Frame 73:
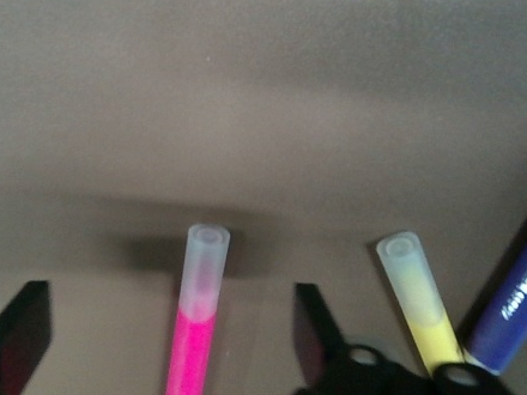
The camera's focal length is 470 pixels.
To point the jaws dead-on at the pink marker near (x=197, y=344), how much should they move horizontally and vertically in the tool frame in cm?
right 0.9, then down 2.4
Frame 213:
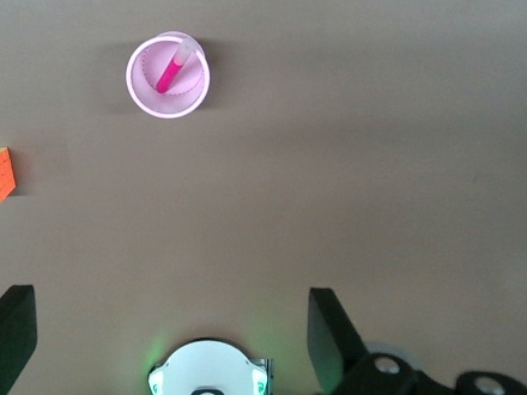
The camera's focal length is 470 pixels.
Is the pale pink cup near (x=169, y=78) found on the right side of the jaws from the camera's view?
no
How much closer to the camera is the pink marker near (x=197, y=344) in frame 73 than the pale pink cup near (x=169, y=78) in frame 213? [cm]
37.6
